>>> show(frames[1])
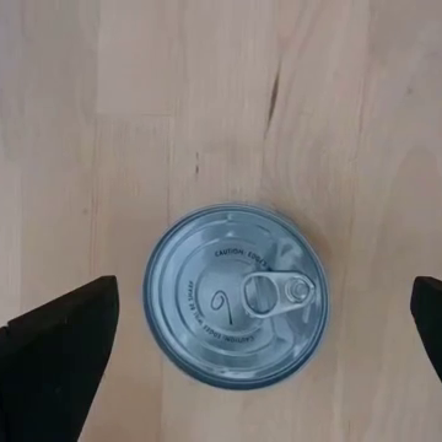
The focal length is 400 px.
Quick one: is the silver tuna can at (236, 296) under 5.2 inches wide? Yes
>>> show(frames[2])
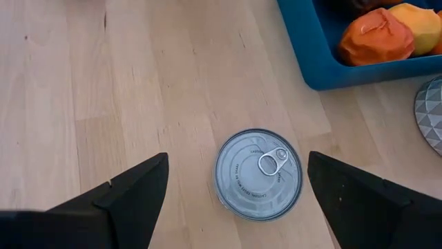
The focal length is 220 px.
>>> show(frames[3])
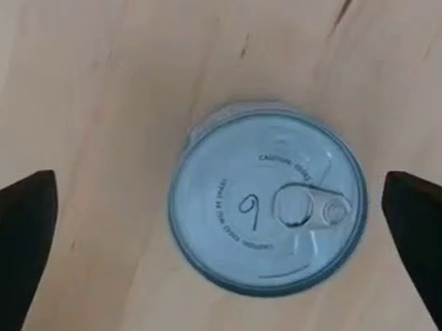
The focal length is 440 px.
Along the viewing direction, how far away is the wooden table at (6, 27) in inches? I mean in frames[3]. 8.5 inches
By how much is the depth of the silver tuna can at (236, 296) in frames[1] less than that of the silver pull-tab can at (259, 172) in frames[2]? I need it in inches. 1.5 inches
